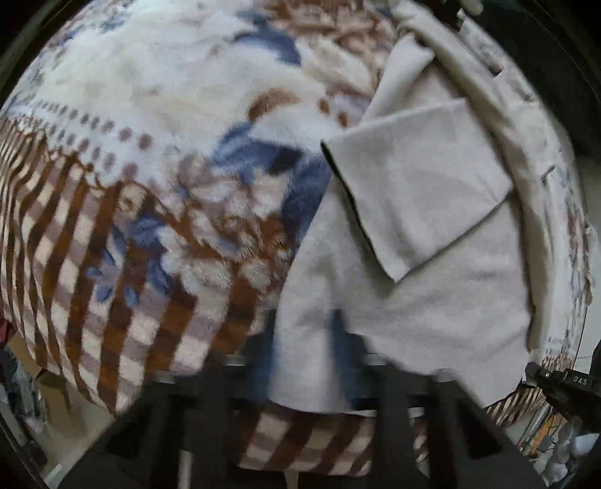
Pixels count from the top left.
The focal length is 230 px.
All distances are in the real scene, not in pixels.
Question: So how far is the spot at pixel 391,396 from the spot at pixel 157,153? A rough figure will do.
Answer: 15 cm

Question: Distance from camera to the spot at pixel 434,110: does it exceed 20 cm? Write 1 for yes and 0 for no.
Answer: 0

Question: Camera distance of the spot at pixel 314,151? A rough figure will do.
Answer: 12 cm

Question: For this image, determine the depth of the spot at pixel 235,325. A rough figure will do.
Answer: 11 cm

